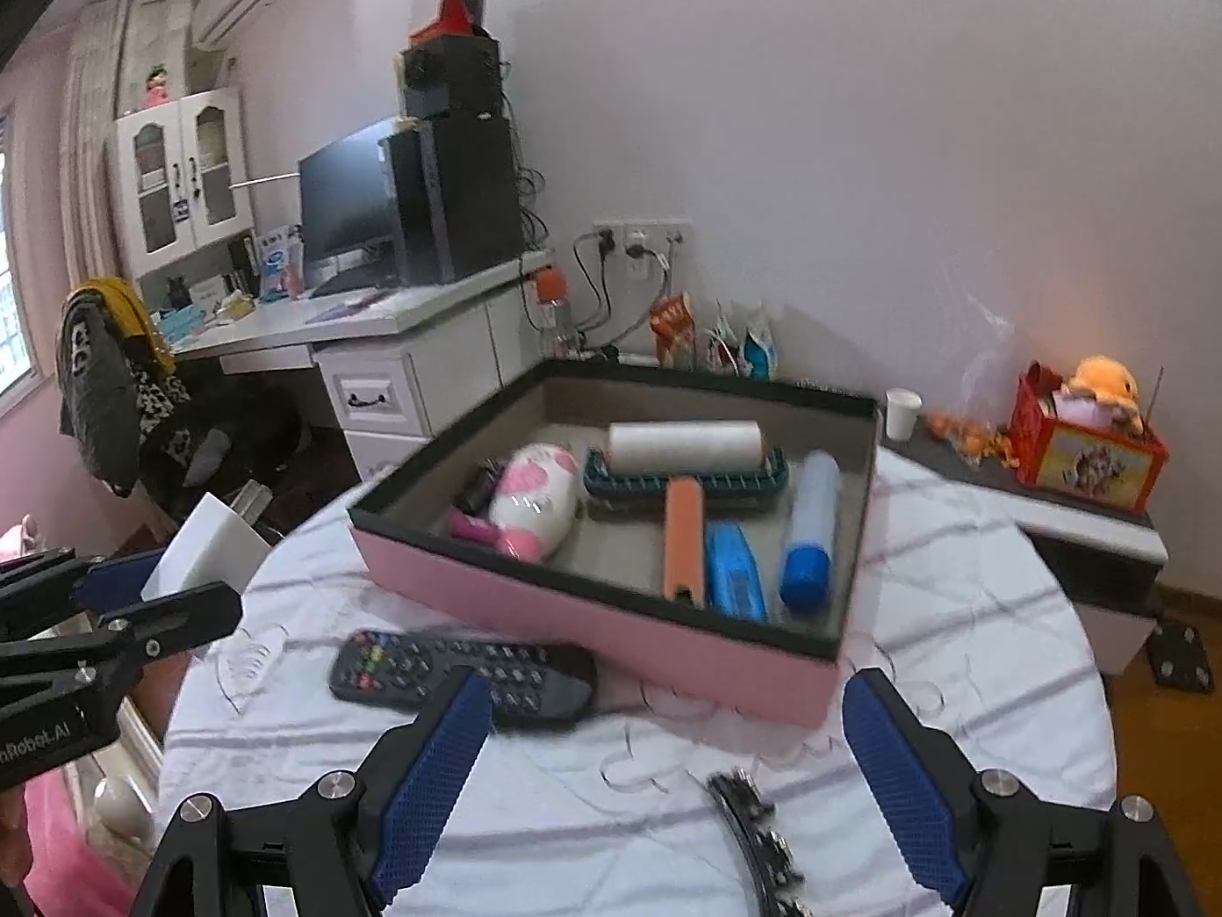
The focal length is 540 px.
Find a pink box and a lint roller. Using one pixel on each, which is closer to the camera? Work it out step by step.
Pink box: pixel (597, 596), depth ~ 22.6 cm
Lint roller: pixel (671, 445), depth ~ 34.1 cm
Depths: 22.6 < 34.1
Closer: pink box
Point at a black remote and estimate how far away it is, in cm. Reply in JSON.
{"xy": [543, 687], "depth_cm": 23.5}
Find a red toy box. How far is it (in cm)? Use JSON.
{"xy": [1114, 469], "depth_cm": 77.4}
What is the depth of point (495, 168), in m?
0.96
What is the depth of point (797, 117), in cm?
81.6
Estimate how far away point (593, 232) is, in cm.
113.6
